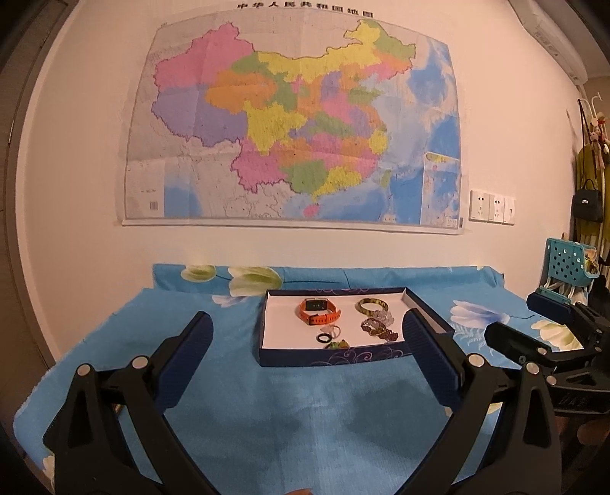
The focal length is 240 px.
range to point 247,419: 18.8 cm
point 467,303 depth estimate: 44.2 cm
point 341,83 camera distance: 45.8 cm
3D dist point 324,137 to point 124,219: 55.3 cm
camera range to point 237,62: 42.5 cm
